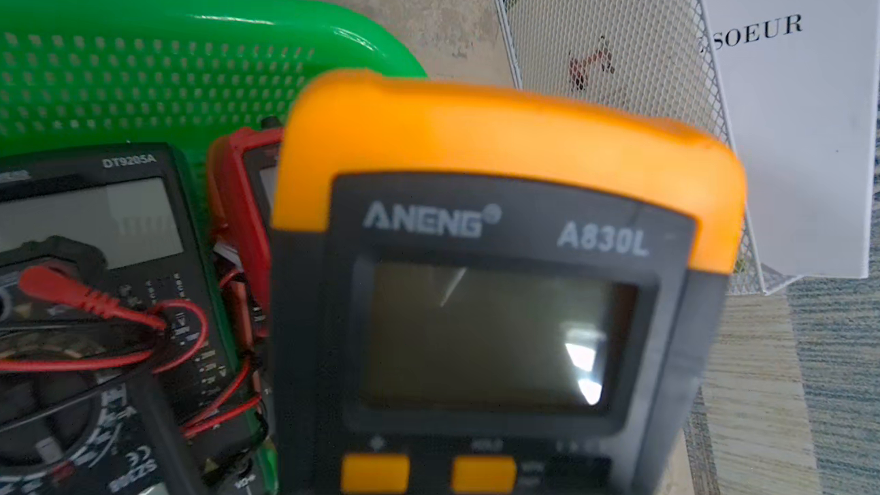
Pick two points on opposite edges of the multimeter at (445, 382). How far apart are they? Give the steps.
Actual size: about 6.2 cm
Endpoints: (272, 361), (687, 413)
Size in pixels = sqrt((687 - 272)^2 + (413 - 361)^2) = 418 px
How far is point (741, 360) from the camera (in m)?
0.514
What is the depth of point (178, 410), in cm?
19.2
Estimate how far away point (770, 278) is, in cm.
31.7
